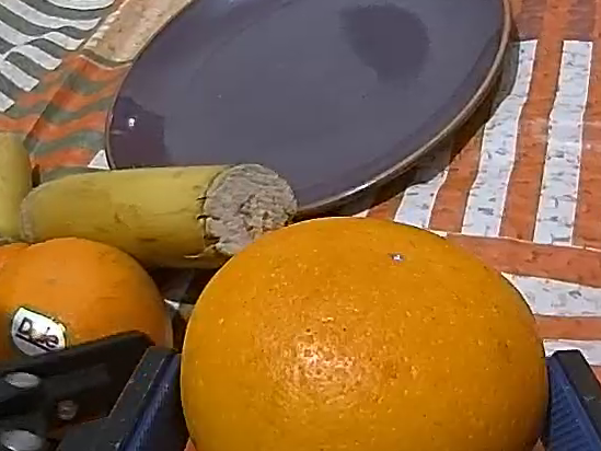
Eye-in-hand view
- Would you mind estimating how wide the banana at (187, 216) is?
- Close to 3.2 centimetres.
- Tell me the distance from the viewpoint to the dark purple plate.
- I'd estimate 31.8 centimetres.
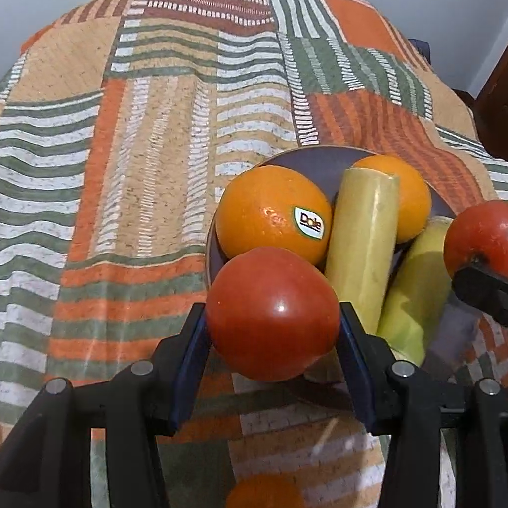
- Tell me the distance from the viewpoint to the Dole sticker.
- I'd estimate 15.3 centimetres.
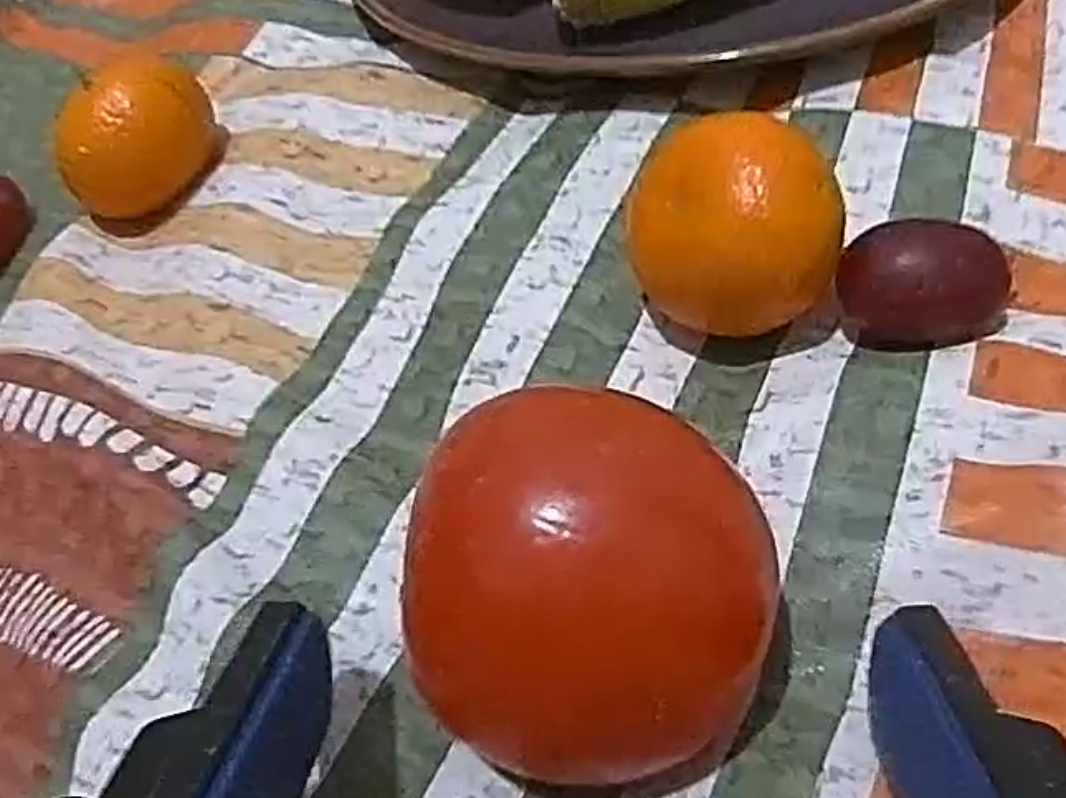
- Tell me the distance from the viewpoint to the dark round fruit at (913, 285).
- I'd estimate 14.9 centimetres.
